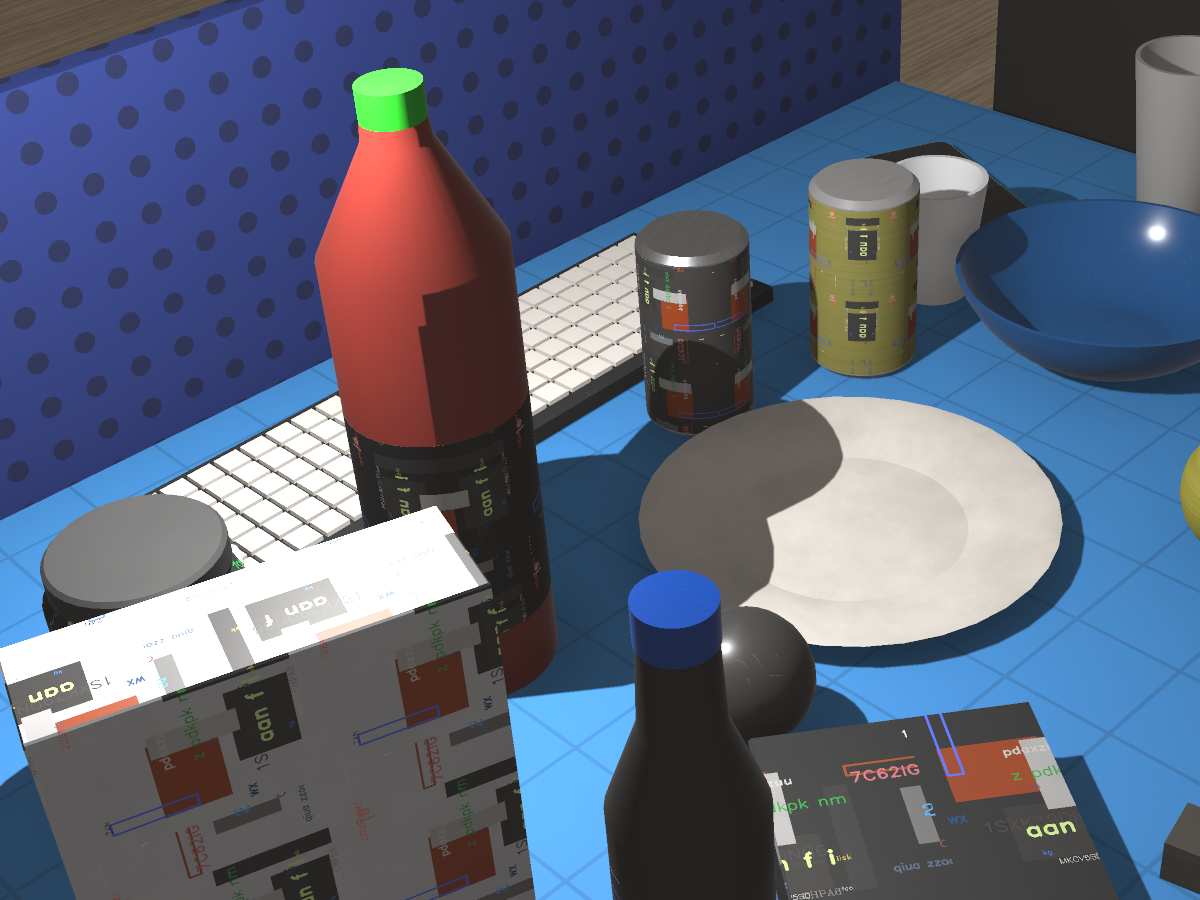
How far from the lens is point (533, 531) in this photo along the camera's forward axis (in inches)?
33.63

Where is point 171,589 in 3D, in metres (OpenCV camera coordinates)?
(-0.180, 0.058, 0.742)

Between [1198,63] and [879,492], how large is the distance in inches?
17.85

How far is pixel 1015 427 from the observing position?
41.14 inches

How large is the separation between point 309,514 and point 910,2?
9.329ft

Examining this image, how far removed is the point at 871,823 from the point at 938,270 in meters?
0.494

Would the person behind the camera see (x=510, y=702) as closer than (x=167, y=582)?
No

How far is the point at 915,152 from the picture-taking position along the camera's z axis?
1343 mm

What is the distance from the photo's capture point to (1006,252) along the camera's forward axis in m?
1.149

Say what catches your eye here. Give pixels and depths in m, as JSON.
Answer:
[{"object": "can", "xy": [863, 266], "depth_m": 1.054}, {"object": "bottle", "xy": [685, 761], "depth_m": 0.591}]

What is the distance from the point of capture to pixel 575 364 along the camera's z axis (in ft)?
3.642

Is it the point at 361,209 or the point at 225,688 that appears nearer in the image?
the point at 225,688

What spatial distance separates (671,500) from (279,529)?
0.220 m

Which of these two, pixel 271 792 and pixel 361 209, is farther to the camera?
pixel 361 209

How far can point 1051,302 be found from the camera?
3.770 feet

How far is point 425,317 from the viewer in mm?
758

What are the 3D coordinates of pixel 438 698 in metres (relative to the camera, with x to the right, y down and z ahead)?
(-0.061, 0.094, 0.666)

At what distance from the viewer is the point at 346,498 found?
101.0 centimetres
